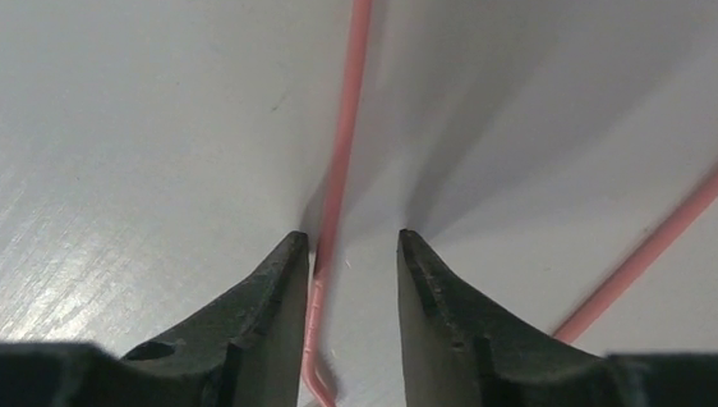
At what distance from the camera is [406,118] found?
5.37 inches

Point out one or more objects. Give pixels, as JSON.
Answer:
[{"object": "hanger wire", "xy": [359, 35]}]

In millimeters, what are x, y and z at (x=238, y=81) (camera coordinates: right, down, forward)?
(-29, -30, 132)

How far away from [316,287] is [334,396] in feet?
0.13

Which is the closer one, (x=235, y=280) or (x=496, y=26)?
(x=496, y=26)

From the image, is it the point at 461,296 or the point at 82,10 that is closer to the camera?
the point at 461,296

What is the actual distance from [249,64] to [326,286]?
65mm

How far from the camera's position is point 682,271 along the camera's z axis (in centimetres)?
15.8

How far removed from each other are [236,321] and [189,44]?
0.239ft

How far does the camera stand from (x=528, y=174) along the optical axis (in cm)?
14.4

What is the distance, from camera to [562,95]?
0.14 metres

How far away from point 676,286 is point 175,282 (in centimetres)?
14.3

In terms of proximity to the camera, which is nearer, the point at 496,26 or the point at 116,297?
the point at 496,26

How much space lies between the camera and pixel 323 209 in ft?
0.48

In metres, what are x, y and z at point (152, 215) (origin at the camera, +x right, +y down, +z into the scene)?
(-0.055, 0.003, 0.147)

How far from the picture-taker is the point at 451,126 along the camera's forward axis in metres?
0.14

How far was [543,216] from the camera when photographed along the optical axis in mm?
149

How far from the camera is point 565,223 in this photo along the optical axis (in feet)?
0.49
